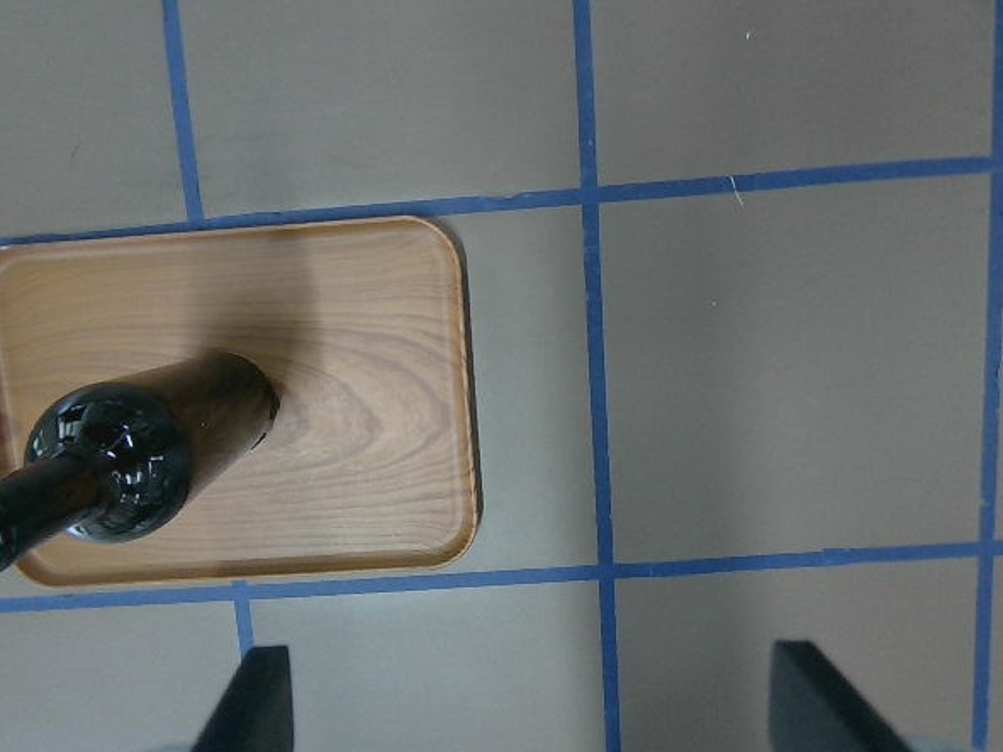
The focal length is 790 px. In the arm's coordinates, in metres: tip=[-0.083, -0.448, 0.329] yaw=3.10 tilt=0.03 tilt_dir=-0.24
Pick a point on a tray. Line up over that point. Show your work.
Tray: pixel (360, 481)
Going straight down, the gripper lands at: (505, 413)
Error right in the image ≈ -0.095 m
Error up in the image ≈ -0.042 m
Image right, in the arm's axes = (cos(yaw), sin(yaw)) = (cos(3.10), sin(3.10)) = (-0.999, 0.042)
Image up, in the arm's axes = (-sin(yaw), cos(yaw)) = (-0.042, -0.999)
Move = error right × image right + error up × image up = -0.095 × (-0.999, 0.042) + (-0.042) × (-0.042, -0.999) = (0.097, 0.038) m
Goal = tip + move = (-0.083, -0.448) + (0.097, 0.038) = (0.014, -0.410) m
Distance to move = √(0.097² + 0.038²) = 0.104 m
Already lined up (within 0.02 m)? 0.104 ≥ 0.02, so no
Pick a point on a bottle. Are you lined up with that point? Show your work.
Bottle: pixel (126, 447)
Going straight down, the gripper lands at: (505, 413)
Error right in the image ≈ -0.165 m
Error up in the image ≈ 0.014 m, after correcting for the viewing angle (in raw pixels, the point is below the landing spot)
Image right, in the arm's axes = (cos(yaw), sin(yaw)) = (cos(3.10), sin(3.10)) = (-0.999, 0.042)
Image up, in the arm's axes = (-sin(yaw), cos(yaw)) = (-0.042, -0.999)
Move = error right × image right + error up × image up = -0.165 × (-0.999, 0.042) + 0.014 × (-0.042, -0.999) = (0.164, -0.021) m
Goal = tip + move = (-0.083, -0.448) + (0.164, -0.021) = (0.081, -0.469) m
Distance to move = √(0.164² + (-0.021)²) = 0.165 m
Lined up (within 0.02 m)? 0.165 ≥ 0.02, so no
